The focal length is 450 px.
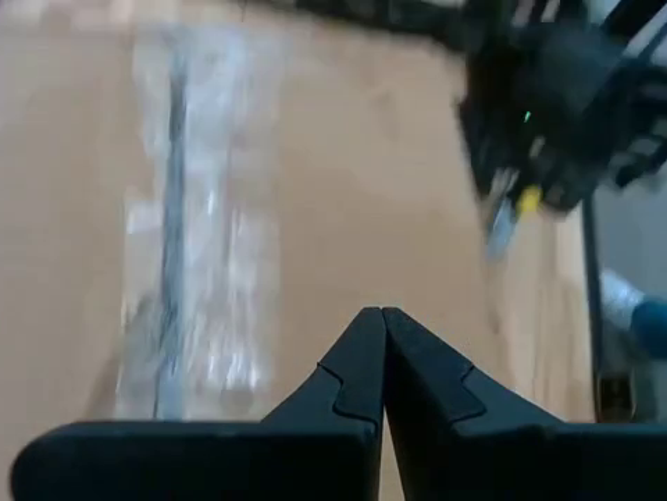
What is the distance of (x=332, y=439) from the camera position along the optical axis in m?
0.03

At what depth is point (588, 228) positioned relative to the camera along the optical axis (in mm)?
543

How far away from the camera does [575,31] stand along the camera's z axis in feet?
1.00

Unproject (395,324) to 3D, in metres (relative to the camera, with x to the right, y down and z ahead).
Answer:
(0.013, 0.016, 0.094)

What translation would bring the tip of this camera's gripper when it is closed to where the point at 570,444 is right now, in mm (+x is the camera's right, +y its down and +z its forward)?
(6, -5, -75)

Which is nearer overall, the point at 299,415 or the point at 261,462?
the point at 261,462

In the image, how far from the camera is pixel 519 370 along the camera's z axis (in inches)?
18.07

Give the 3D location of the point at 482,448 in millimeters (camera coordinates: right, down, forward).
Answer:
(16, 22, 48)

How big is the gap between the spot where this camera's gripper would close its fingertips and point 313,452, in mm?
76

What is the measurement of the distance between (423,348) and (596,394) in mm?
481

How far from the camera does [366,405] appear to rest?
6.1 cm

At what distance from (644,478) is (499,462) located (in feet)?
0.04

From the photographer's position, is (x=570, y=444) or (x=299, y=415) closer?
(x=570, y=444)

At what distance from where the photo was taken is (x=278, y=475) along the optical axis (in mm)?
35

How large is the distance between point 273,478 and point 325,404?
0.087 ft

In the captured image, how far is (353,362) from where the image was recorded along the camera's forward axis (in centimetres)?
7.5

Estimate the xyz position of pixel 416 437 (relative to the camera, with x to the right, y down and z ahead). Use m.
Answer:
(0.014, 0.031, 0.074)

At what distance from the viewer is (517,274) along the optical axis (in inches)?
19.74

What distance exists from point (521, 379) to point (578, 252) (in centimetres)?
17.7

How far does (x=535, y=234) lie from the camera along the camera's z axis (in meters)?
0.53

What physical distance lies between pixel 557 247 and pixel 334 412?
1.757 ft
